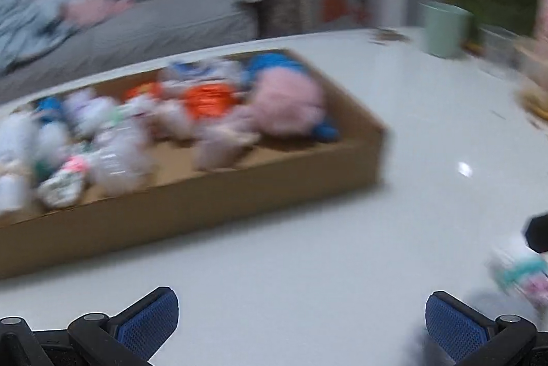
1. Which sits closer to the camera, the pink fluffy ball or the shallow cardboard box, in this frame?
shallow cardboard box
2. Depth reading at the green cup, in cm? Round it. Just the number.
52
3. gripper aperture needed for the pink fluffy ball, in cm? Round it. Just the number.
6
